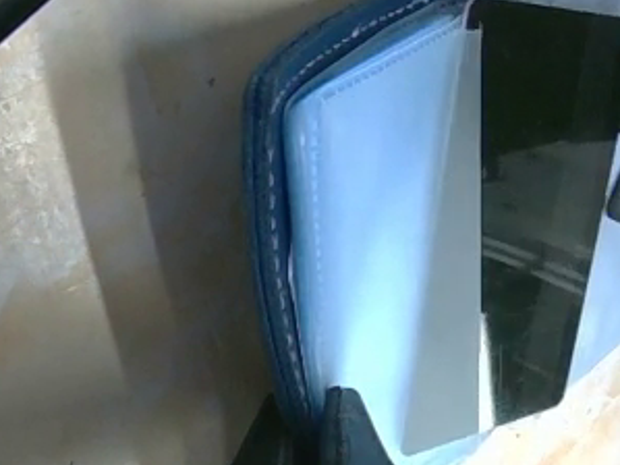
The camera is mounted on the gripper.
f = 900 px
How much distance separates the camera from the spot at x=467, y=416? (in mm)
181 millimeters, roughly.
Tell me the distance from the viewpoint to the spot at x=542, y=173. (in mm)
The spot at x=542, y=173 sits about 176 millimeters away.
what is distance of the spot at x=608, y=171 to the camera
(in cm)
Maybe 19.1 centimeters.
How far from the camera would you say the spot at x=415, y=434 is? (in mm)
170 millimeters, roughly.
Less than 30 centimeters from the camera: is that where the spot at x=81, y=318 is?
yes
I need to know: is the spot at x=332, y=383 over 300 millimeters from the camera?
no
